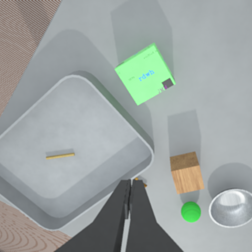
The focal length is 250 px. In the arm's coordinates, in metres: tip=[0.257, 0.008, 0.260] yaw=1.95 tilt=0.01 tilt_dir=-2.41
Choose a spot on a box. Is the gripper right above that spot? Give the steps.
Box: at (145, 74)
Where the gripper would land: (148, 75)
Offset right in the picture ~ -0.004 m
Offset up in the picture ~ 0.001 m
Picture right, in the arm's axes = (cos(yaw), sin(yaw)) = (cos(1.95), sin(1.95)) = (-0.370, 0.929)
Picture up, in the arm's axes = (-sin(yaw), cos(yaw)) = (-0.929, -0.370)
Move = offset right * picture right + offset up * picture up = -0.004 * (-0.370, 0.929) + 0.001 * (-0.929, -0.370) = (0.001, -0.004) m
Goal = tip + move = (0.257, 0.008) + (0.001, -0.004) = (0.258, 0.004) m
Distance to move = sqrt(0.001**2 + (-0.004)**2) = 0.004 m
Lined up (within 0.02 m)? 0.004 < 0.02, so yes
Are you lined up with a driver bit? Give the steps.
Driver bit: at (59, 156)
Where the gripper would land: (148, 75)
Offset right in the picture ~ -0.166 m
Offset up in the picture ~ -0.157 m
Picture right, in the arm's axes = (cos(yaw), sin(yaw)) = (cos(1.95), sin(1.95)) = (-0.370, 0.929)
Picture up, in the arm's axes = (-sin(yaw), cos(yaw)) = (-0.929, -0.370)
Move = offset right * picture right + offset up * picture up = -0.166 * (-0.370, 0.929) + (-0.157) * (-0.929, -0.370) = (0.207, -0.096) m
Goal = tip + move = (0.257, 0.008) + (0.207, -0.096) = (0.464, -0.088) m
Distance to move = sqrt(0.207**2 + (-0.096)**2) = 0.228 m
Lined up (within 0.02 m)? 0.228 >= 0.02, so no
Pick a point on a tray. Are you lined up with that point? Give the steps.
Tray: at (66, 133)
Where the gripper would land: (148, 75)
Offset right in the picture ~ -0.150 m
Offset up in the picture ~ -0.112 m
Picture right, in the arm's axes = (cos(yaw), sin(yaw)) = (cos(1.95), sin(1.95)) = (-0.370, 0.929)
Picture up, in the arm's axes = (-sin(yaw), cos(yaw)) = (-0.929, -0.370)
Move = offset right * picture right + offset up * picture up = -0.150 * (-0.370, 0.929) + (-0.112) * (-0.929, -0.370) = (0.160, -0.098) m
Goal = tip + move = (0.257, 0.008) + (0.160, -0.098) = (0.417, -0.090) m
Distance to move = sqrt(0.160**2 + (-0.098)**2) = 0.188 m
Lined up (within 0.02 m)? 0.188 >= 0.02, so no
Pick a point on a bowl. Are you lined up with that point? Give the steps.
Bowl: at (233, 208)
Where the gripper would land: (148, 75)
Offset right in the picture ~ 0.169 m
Offset up in the picture ~ -0.281 m
Picture right, in the arm's axes = (cos(yaw), sin(yaw)) = (cos(1.95), sin(1.95)) = (-0.370, 0.929)
Picture up, in the arm's axes = (-sin(yaw), cos(yaw)) = (-0.929, -0.370)
Move = offset right * picture right + offset up * picture up = 0.169 * (-0.370, 0.929) + (-0.281) * (-0.929, -0.370) = (0.199, 0.261) m
Goal = tip + move = (0.257, 0.008) + (0.199, 0.261) = (0.456, 0.269) m
Distance to move = sqrt(0.199**2 + 0.261**2) = 0.328 m
Lined up (within 0.02 m)? 0.328 >= 0.02, so no
